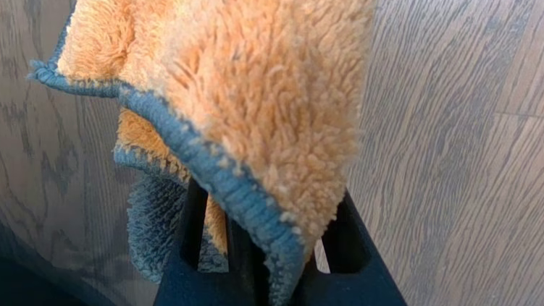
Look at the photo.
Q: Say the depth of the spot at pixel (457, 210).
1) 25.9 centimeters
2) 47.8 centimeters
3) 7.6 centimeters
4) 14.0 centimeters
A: 2
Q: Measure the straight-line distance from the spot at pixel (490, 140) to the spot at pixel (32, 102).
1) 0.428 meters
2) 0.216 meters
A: 1
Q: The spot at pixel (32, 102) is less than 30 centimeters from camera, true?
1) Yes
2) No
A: 2
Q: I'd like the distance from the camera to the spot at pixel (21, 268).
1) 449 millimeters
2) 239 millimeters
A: 1
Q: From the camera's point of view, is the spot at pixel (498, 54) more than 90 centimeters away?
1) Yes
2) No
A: 2
